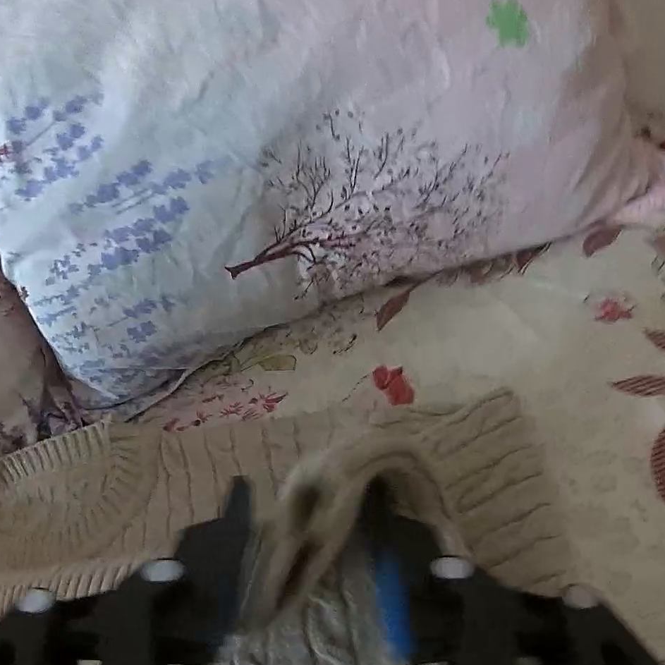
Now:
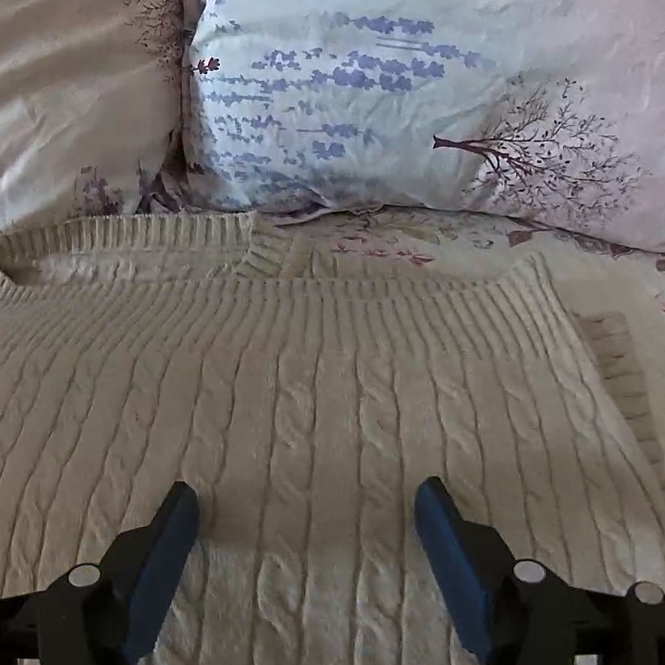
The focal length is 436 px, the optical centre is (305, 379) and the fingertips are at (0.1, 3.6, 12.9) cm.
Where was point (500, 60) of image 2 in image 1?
[232, 151]
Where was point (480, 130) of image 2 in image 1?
[269, 233]
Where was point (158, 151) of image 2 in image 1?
[30, 377]
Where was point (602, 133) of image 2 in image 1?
[411, 148]
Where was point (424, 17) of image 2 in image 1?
[134, 160]
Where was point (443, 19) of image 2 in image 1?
[152, 148]
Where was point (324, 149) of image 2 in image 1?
[138, 333]
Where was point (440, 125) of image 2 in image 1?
[224, 254]
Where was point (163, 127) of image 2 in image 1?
[24, 354]
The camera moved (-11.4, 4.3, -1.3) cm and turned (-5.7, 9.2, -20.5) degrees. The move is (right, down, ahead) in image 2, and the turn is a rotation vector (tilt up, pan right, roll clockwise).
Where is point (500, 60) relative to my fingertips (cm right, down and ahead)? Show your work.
Same point in image 1: (232, 151)
Lens distortion: too large to triangulate
Depth ≈ 16.0 cm
Right of the camera ≈ 9.9 cm
Down from the camera ≈ -16.2 cm
From the fingertips = (right, down, depth) - fingertips = (9.9, -16.2, 16.0) - (0.1, 3.6, 12.9) = (9.8, -19.8, 3.1) cm
Between the fingers? no
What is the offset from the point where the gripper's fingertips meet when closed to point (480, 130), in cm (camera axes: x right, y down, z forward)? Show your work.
Same point in image 1: (269, 233)
Lens distortion: too large to triangulate
Depth ≈ 19.4 cm
Right of the camera ≈ 9.5 cm
Down from the camera ≈ -13.5 cm
From the fingertips = (right, down, depth) - fingertips = (9.5, -13.5, 19.4) - (0.1, 3.6, 12.9) = (9.4, -17.1, 6.5) cm
Between the fingers? no
